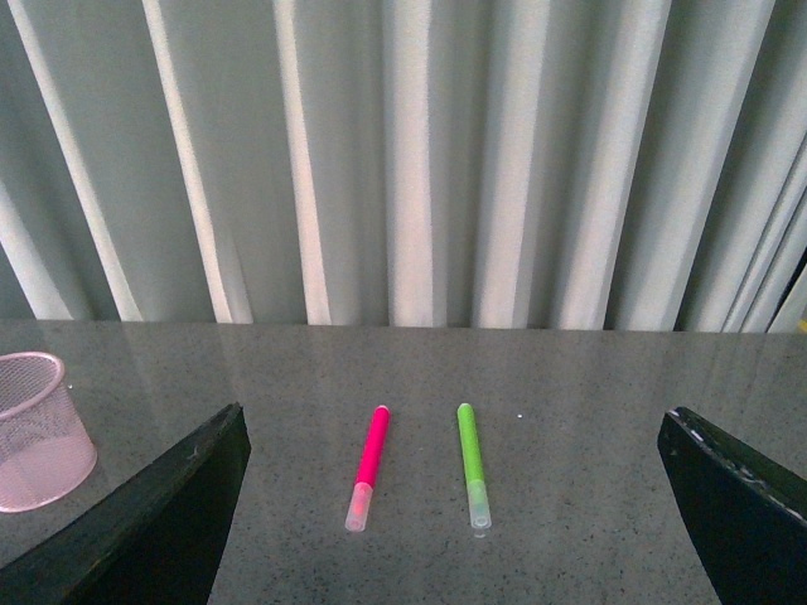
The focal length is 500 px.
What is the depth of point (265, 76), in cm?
54.2
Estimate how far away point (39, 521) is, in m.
0.397
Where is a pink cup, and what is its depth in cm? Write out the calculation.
Pixel: (35, 430)
Edge pixels: (48, 354), (48, 503)
Apparent span = 503 − 354 = 149 px
Physical span ≈ 12.2 cm
Depth = focal length × physical span ÷ apparent span = 500 × 12.2 ÷ 149 = 40.9 cm
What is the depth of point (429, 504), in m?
0.409
